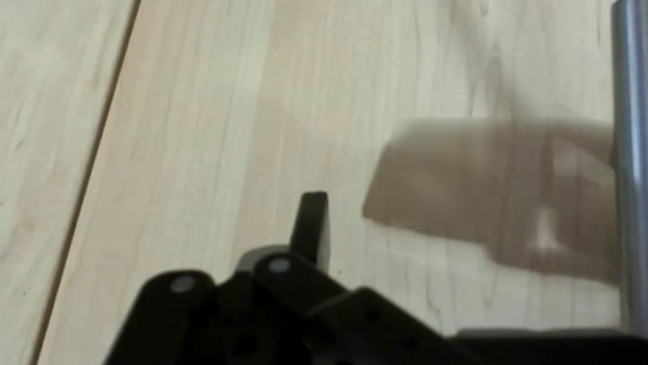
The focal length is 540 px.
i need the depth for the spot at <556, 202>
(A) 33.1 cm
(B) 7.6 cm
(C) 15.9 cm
(C)
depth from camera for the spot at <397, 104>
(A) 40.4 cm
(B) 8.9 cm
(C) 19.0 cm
(C)
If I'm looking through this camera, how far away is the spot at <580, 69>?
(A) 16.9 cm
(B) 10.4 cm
(A)
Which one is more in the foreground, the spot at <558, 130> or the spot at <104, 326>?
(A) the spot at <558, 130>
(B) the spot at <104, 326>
(A)
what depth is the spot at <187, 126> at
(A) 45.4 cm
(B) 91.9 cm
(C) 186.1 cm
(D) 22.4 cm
(D)
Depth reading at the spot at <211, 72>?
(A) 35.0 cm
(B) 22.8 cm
(B)
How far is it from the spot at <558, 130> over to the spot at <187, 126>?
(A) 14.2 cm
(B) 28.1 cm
(A)
